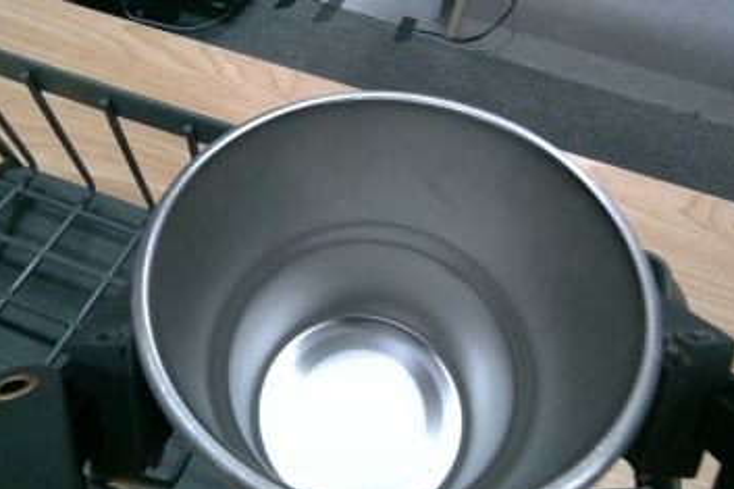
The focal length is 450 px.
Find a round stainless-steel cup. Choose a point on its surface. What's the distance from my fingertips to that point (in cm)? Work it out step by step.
Where the fingertips would meet: pixel (371, 275), depth: about 11.2 cm
Round stainless-steel cup: pixel (385, 344), depth: about 11.8 cm
Ahead = object depth - fingertip depth = 11.8 - 11.2 = 0.6 cm
Right of the fingertips: about 0.4 cm
Down from the fingertips: about 1.8 cm
Straight-line distance = sqrt(ahead^2 + right^2 + down^2) = sqrt(0.6^2 + 0.4^2 + 1.8^2) = 1.9 cm
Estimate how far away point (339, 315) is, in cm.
11.8
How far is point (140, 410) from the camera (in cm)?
6.8
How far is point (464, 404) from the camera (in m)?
0.105
